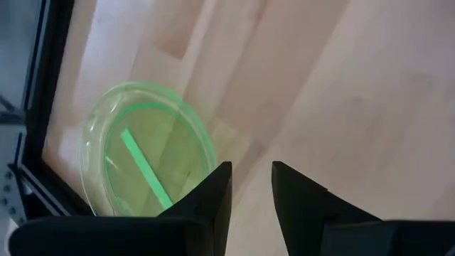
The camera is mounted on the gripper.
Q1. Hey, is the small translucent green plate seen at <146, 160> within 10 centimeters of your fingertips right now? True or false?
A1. False.

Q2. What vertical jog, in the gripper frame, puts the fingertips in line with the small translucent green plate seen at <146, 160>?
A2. Down: 4.3 centimeters.

